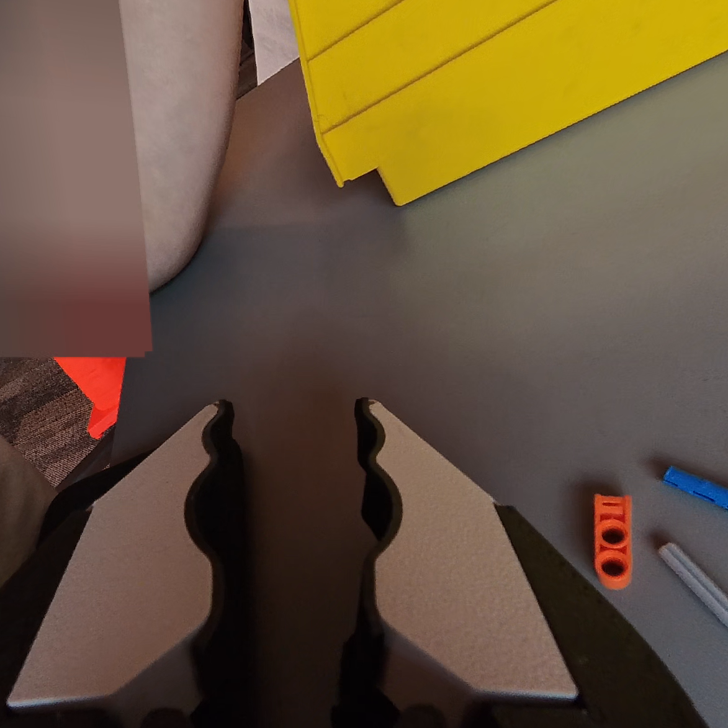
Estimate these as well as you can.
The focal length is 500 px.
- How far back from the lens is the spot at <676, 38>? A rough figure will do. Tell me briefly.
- About 22 centimetres from the camera.
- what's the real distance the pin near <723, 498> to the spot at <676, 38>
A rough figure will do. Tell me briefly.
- About 18 centimetres.
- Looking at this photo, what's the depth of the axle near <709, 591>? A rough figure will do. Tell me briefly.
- 12 centimetres.
